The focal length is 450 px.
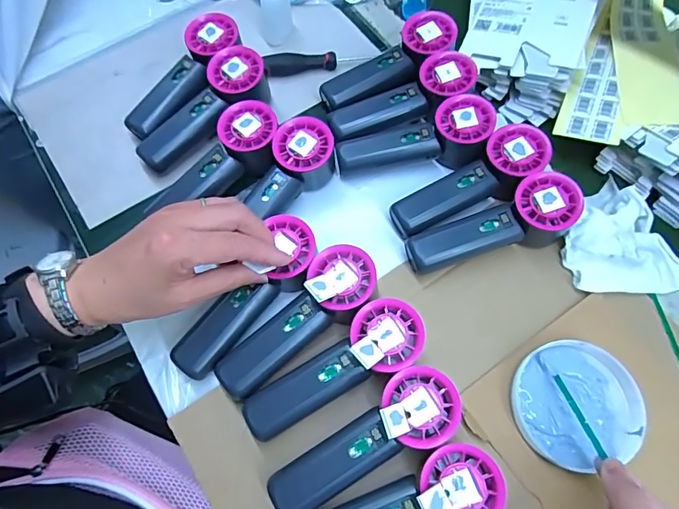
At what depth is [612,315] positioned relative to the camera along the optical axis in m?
0.411

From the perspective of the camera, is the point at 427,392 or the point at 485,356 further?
the point at 485,356

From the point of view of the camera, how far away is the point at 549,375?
1.249 ft

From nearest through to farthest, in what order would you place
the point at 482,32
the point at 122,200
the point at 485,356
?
the point at 485,356, the point at 122,200, the point at 482,32

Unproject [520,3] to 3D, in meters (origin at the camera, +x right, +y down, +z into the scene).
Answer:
(0.207, -0.286, 0.518)

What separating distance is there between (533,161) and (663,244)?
0.509ft

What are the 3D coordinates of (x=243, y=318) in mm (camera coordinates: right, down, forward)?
(-81, 53, 381)

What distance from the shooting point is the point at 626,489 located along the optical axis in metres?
0.295

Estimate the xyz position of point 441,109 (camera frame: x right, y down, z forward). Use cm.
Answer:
(10.0, -14.3, 44.7)

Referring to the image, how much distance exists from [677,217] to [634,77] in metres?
0.156

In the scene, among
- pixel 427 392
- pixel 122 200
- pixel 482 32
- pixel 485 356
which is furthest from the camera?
pixel 482 32

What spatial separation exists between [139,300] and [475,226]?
0.936 ft

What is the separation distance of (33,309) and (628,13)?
680 millimetres

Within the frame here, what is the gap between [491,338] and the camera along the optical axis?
1.342 ft

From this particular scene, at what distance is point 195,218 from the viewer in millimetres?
324

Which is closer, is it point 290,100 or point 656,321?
point 656,321

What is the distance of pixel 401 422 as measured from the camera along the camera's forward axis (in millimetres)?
324

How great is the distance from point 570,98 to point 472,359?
303 mm

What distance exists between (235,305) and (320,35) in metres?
0.387

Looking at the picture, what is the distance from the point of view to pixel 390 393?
0.339m

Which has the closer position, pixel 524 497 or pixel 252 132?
pixel 524 497

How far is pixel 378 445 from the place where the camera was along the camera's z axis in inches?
13.26

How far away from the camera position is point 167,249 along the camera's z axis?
30.1cm
